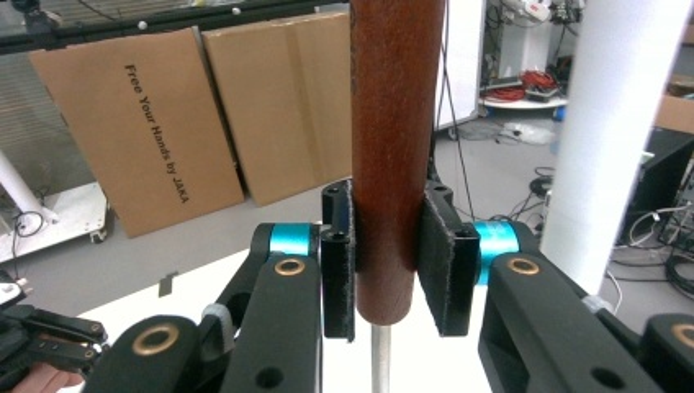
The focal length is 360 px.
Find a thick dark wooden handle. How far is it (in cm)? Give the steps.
Location: (395, 156)
Edge pixels: (352, 162), (426, 162)
Span in pixels = 426 - 352 = 74 px
Actual span ~ 1.8 cm
Distance = focal length * actual span / span in pixels = 360 * 1.8 / 74 = 8.8 cm
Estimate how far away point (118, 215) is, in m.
1.75
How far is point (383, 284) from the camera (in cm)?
10.7
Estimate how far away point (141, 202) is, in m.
1.77
